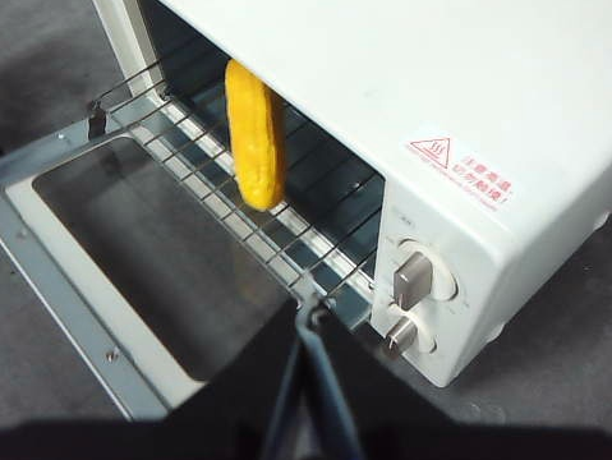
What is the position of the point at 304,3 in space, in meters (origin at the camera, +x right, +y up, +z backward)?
(-0.001, 0.128, -0.318)

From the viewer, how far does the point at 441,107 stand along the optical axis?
273 millimetres

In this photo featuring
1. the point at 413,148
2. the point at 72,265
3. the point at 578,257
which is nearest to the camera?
the point at 413,148

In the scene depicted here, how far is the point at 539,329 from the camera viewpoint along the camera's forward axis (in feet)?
1.411

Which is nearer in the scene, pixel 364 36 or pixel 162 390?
pixel 364 36

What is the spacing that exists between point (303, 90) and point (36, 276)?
0.256m

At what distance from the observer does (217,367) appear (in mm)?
424

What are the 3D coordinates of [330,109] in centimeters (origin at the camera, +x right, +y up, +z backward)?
(1.2, 5.9, -27.7)

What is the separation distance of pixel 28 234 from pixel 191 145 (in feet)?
0.477

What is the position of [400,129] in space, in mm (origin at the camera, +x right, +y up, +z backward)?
(44, 47, -268)

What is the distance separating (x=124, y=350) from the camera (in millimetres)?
400

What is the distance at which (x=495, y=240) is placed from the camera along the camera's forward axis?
0.237 meters

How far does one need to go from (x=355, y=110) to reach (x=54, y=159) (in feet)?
1.009

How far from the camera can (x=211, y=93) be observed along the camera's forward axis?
0.520 m

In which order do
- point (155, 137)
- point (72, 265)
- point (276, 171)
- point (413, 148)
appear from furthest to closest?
point (155, 137) → point (72, 265) → point (276, 171) → point (413, 148)

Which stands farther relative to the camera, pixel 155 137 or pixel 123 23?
pixel 155 137

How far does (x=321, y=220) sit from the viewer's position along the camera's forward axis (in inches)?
17.69

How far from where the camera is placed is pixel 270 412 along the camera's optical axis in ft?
0.270

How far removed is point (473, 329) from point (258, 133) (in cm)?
17.6

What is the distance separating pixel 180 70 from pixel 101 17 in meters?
0.079

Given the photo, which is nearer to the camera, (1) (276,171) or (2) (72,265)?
(1) (276,171)

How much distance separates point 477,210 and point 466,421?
21.0 centimetres

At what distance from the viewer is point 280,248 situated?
453mm
